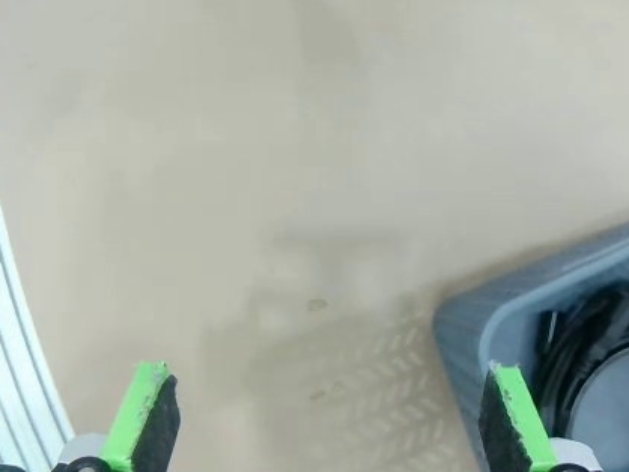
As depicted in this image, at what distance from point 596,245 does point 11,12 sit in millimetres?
443

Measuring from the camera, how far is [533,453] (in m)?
0.10

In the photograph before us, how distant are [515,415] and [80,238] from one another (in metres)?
0.31

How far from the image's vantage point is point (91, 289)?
34.4cm

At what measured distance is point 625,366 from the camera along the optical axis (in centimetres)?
34.5

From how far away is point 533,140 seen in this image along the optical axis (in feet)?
1.16

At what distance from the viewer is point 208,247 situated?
34.6cm

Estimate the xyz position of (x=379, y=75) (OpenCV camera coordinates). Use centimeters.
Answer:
(4.2, -10.7, 35.4)

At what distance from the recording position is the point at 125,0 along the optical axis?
352 millimetres

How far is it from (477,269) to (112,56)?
28.9 cm

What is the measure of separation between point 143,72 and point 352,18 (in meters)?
0.15

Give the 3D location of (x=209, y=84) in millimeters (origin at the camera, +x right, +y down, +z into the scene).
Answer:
(-71, -99, 351)

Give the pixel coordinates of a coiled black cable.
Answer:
(584, 325)

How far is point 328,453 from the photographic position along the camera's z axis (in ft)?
1.12

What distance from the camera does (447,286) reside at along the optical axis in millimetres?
349
